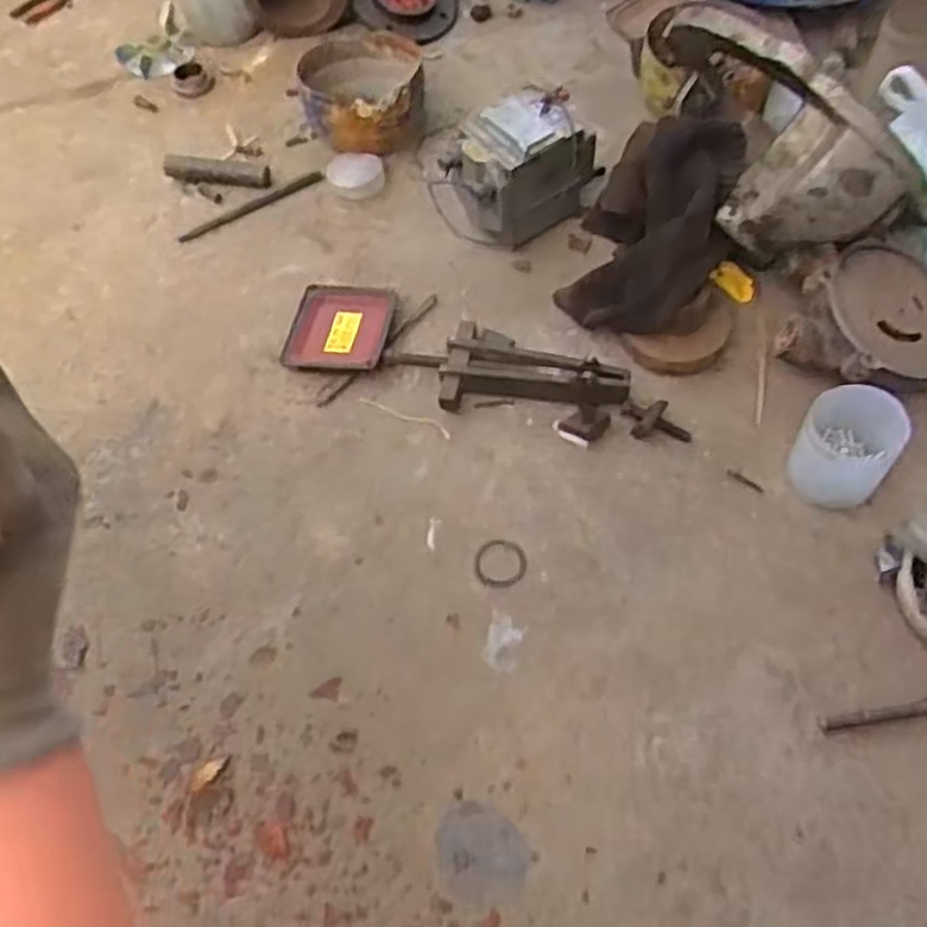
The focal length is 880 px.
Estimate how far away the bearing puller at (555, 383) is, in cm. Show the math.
Opposite edges: (382, 358), (691, 435)
Actual size ≈ 35.3 cm
Apparent size = √((691 − 382)² + (435 − 358)²) = 318 px
Depth = focal length × actual size / apparent size = 880 × 35.3 / 318 = 97.7 cm
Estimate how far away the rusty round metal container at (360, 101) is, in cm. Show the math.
Opposite edges: (296, 92), (425, 92)
Actual size ≈ 17.8 cm
Apparent size = 425 − 296 = 129 px
Depth = focal length × actual size / apparent size = 880 × 17.8 / 129 = 121.4 cm
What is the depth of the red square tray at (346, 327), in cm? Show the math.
Opposite edges: (289, 328), (391, 327)
Actual size ≈ 12.2 cm
Apparent size = √((391 − 289)² + (328 − 327)²) = 102 px
Depth = focal length × actual size / apparent size = 880 × 12.2 / 102 = 105.3 cm
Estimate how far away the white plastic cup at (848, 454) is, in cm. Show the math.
Opposite edges: (880, 389), (811, 504)
Actual size ≈ 13.8 cm
Apparent size = √((880 − 811)² + (504 − 389)²) = 134 px
Depth = focal length × actual size / apparent size = 880 × 13.8 / 134 = 90.6 cm
